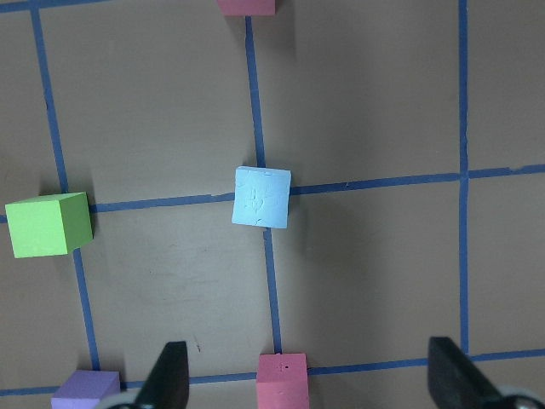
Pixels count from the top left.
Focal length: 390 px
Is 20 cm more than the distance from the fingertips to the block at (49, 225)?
Nope

